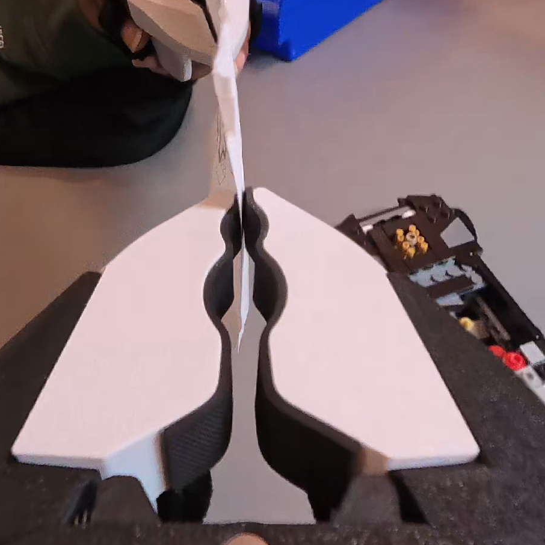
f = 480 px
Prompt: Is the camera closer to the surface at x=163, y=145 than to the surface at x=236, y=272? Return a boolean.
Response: false

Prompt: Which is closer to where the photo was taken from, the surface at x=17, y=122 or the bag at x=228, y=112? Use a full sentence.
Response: Between the bag at x=228, y=112 and the surface at x=17, y=122, the nearer to the camera turns out to be the bag at x=228, y=112.

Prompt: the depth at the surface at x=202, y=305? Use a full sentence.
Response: Relative to the camera, the surface at x=202, y=305 sits at a depth of 88mm.

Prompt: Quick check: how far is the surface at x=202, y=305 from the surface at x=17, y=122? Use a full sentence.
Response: Taking depth into account, the surface at x=202, y=305 and the surface at x=17, y=122 are 340mm apart.

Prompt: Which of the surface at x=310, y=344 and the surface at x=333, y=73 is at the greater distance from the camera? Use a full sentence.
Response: Of the surface at x=310, y=344 and the surface at x=333, y=73, the one sitting further away is the surface at x=333, y=73.

